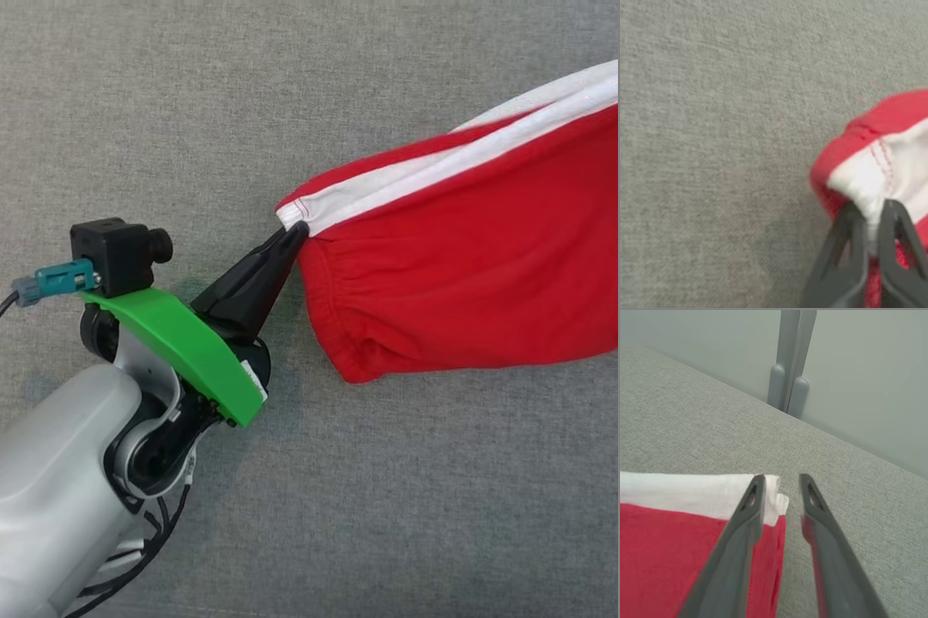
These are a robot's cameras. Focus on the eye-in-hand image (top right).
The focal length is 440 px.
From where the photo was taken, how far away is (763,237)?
131 mm

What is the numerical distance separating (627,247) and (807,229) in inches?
2.05

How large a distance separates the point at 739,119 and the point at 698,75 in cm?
2.0

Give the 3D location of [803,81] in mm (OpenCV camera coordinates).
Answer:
(12, -29, 176)

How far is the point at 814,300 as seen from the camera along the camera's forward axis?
0.073 m

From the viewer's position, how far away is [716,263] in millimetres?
121

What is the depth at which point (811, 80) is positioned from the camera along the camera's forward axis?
17.8cm

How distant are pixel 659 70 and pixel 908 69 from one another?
128 millimetres

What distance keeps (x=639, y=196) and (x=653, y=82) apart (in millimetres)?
39

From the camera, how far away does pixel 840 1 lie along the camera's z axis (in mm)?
226

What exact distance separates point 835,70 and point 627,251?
0.114m

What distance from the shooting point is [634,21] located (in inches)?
6.07

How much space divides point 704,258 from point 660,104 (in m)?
0.049

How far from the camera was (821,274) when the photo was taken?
0.080 meters

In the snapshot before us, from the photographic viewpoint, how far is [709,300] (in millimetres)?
115

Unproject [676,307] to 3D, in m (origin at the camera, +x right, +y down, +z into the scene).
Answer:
(-0.024, 0.038, 0.111)

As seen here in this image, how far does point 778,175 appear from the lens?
0.480 feet

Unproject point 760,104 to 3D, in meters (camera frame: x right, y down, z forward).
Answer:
(-0.004, -0.017, 0.159)
